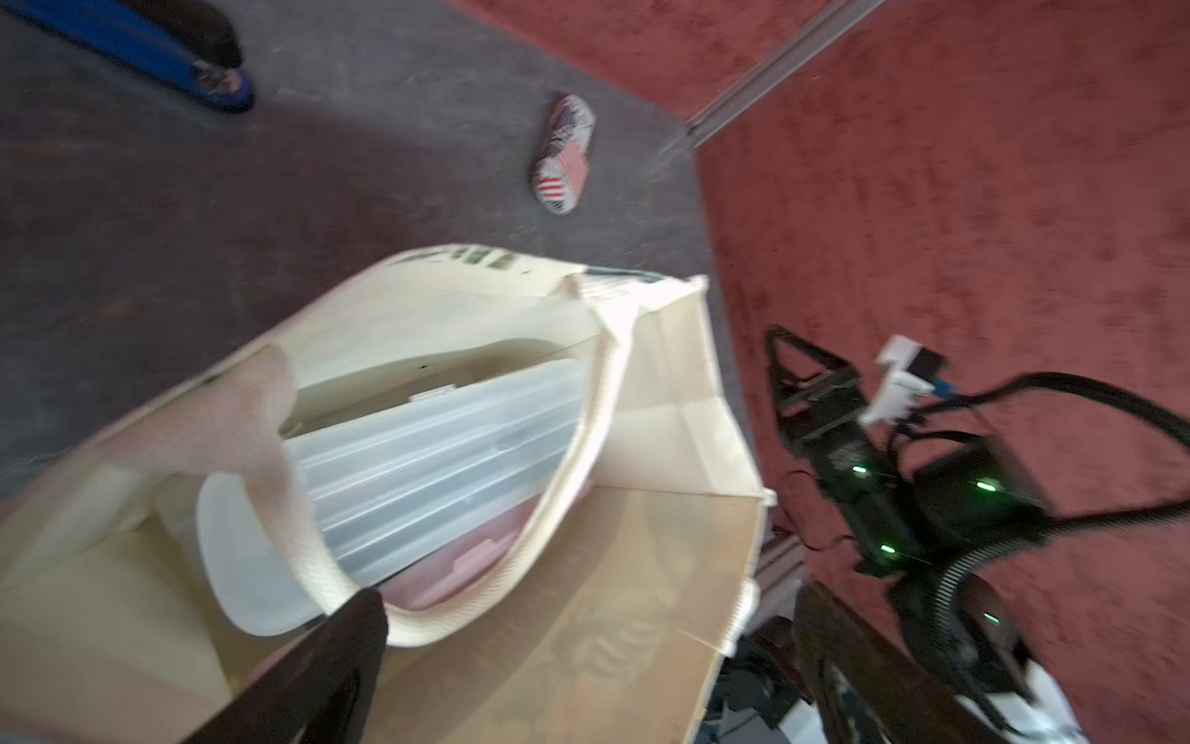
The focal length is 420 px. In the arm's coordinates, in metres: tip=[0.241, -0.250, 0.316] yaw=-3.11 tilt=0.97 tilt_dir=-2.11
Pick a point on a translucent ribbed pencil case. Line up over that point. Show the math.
Translucent ribbed pencil case: at (438, 463)
Where the gripper would land: (396, 550)
Offset right in the picture ≈ 0.015 m
Offset up in the picture ≈ 0.042 m
Picture right, in the arm's axes = (cos(yaw), sin(yaw)) = (cos(-3.11), sin(-3.11)) = (-1.000, -0.032)
Picture up, in the arm's axes = (-sin(yaw), cos(yaw)) = (0.032, -1.000)
Move = offset right * picture right + offset up * picture up = 0.015 * (-1.000, -0.032) + 0.042 * (0.032, -1.000) = (-0.014, -0.042) m
New position = tip + move = (0.241, -0.250) + (-0.014, -0.042) = (0.227, -0.292) m
Length of the move = sqrt((-0.014)^2 + (-0.042)^2) = 0.044 m
Already lined up (within 0.02 m)? 0.044 >= 0.02, so no
